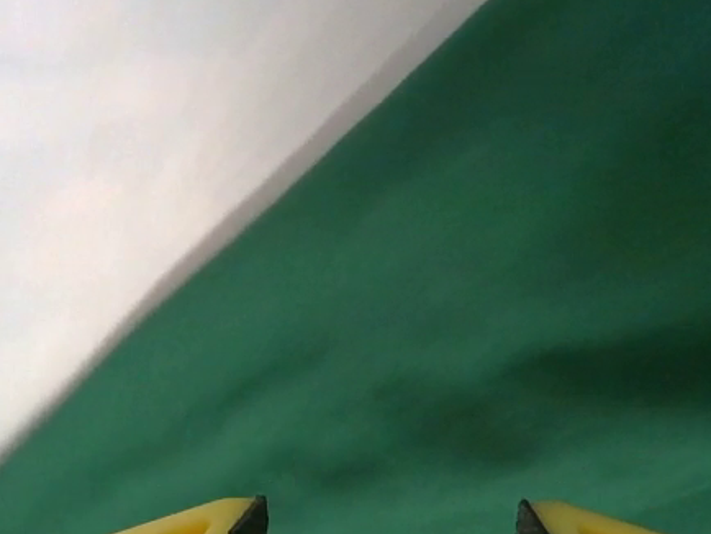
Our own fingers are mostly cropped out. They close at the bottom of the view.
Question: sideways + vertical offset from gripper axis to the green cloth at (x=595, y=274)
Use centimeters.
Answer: 3.7 cm to the right / 2.3 cm up

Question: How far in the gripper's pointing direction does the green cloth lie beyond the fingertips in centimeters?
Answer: 4.0 cm

